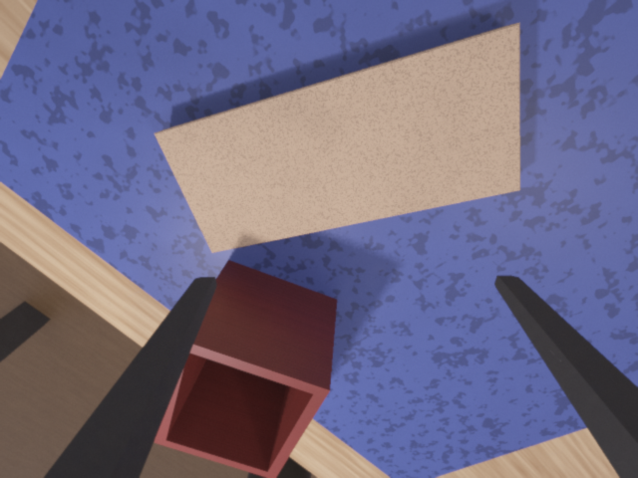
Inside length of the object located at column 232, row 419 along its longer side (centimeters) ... 10.5
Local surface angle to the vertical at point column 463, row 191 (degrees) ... 90
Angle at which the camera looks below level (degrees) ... 61
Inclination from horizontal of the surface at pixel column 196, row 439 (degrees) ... 90
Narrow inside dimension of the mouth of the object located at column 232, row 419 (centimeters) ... 8.2
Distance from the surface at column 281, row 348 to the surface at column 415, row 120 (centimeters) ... 16.5
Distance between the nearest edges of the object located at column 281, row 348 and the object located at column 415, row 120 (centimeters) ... 1.8
